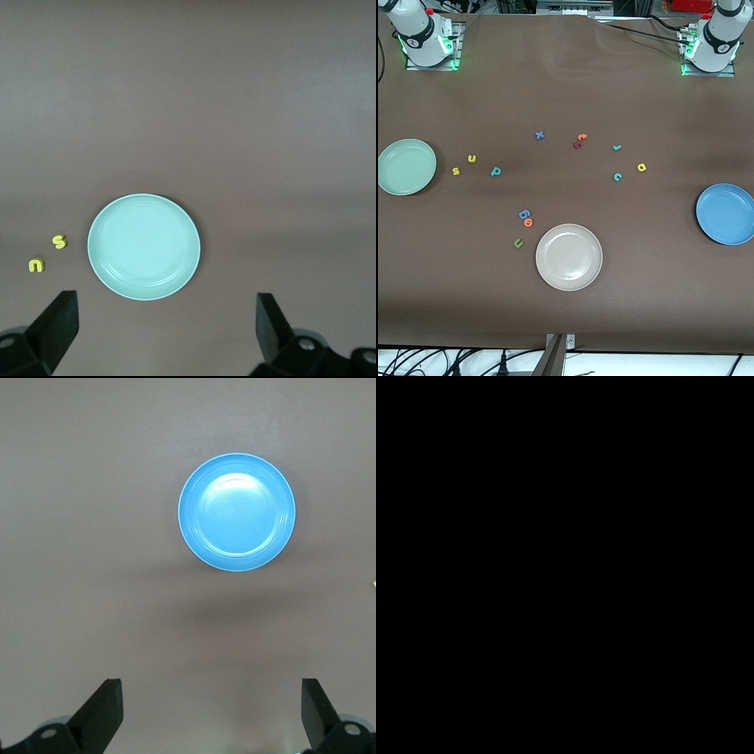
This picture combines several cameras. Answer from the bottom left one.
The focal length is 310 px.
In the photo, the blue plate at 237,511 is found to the right of the gripper.
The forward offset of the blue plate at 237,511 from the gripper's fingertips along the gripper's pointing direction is 38.0 cm.
